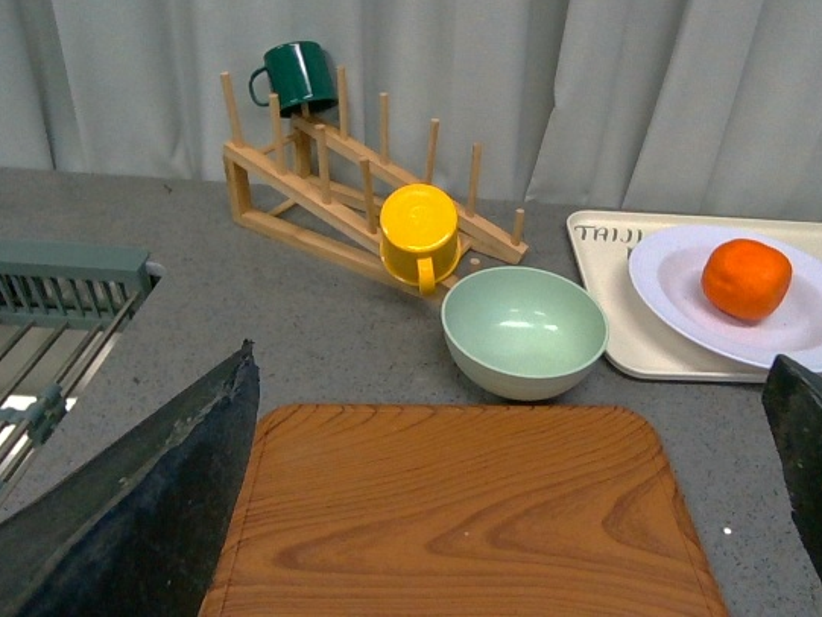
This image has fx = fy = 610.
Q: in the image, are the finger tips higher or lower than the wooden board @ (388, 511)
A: higher
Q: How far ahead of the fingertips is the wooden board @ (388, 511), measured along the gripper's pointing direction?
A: approx. 182 millimetres
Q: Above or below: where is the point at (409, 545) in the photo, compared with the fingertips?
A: below
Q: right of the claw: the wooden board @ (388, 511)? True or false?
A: false
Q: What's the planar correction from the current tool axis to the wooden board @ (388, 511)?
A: 51 millimetres to the left, then 272 millimetres down
